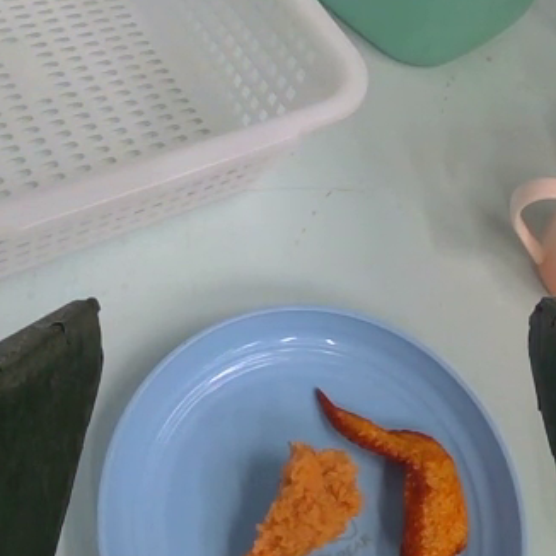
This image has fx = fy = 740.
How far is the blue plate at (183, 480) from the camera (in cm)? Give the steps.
True size ≈ 19.6 cm
Opposite edges: (103, 470), (512, 470)
Apparent size = 512 − 103 = 409 px
Distance = focal length × true size / apparent size = 740 × 19.6 / 409 = 35.5 cm
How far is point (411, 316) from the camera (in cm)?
43.3
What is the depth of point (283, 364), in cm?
38.6
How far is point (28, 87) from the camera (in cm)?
45.5
